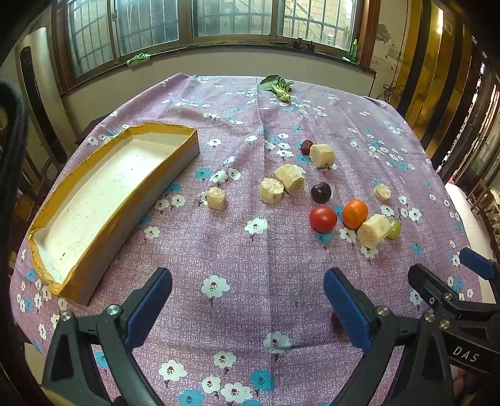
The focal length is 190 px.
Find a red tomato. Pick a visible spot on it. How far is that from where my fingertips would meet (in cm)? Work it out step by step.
Where the fingertips would meet: pixel (246, 265), depth ≈ 13.1 cm
Red tomato: pixel (322, 217), depth ≈ 20.1 cm
Ahead = object depth − fingertip depth = 20.1 − 13.1 = 7.0 cm
Right of the fingertips ≈ 8.3 cm
Down from the fingertips ≈ -3.2 cm
Total distance = √(ahead² + right² + down²) = √(7.0² + 8.3² + (-3.2)²) = 11.3 cm
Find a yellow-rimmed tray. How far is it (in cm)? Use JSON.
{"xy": [84, 223], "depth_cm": 20.9}
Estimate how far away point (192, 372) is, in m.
0.123
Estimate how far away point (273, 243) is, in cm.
20.4
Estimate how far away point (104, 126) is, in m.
0.323
